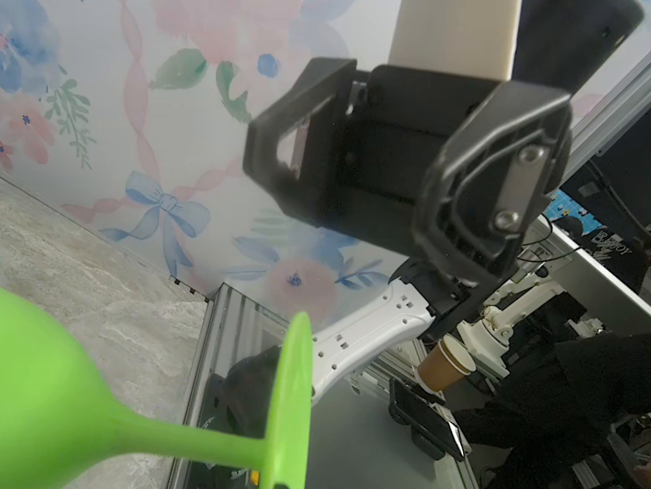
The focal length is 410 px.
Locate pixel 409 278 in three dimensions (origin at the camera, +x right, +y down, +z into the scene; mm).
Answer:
(101, 43, 551)

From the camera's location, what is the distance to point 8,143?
0.59 metres

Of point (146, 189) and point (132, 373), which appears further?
point (146, 189)

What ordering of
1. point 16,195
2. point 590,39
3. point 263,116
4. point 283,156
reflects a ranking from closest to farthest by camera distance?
point 263,116 → point 283,156 → point 590,39 → point 16,195

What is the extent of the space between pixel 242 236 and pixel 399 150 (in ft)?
1.74

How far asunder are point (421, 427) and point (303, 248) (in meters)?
0.38

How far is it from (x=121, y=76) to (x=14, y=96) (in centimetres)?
17.2

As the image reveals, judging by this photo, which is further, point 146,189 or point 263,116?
point 146,189

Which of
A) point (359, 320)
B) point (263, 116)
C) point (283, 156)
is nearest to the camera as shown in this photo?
point (263, 116)

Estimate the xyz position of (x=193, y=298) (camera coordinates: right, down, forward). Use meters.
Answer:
(-0.217, 0.083, 0.639)

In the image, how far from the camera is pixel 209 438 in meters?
0.10

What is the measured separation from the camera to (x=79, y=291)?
1.619 ft

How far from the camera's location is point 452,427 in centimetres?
86.3

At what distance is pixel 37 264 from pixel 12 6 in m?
0.33

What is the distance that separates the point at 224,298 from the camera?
692 mm

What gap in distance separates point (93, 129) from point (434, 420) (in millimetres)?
776

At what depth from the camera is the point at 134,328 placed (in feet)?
1.69

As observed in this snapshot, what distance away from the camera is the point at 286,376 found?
10.0 centimetres

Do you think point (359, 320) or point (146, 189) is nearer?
point (359, 320)

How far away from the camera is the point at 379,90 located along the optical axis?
7.32 inches

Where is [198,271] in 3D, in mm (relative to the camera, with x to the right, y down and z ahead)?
(-231, 47, 712)

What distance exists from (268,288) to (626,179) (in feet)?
2.01

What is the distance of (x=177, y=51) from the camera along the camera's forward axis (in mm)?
558
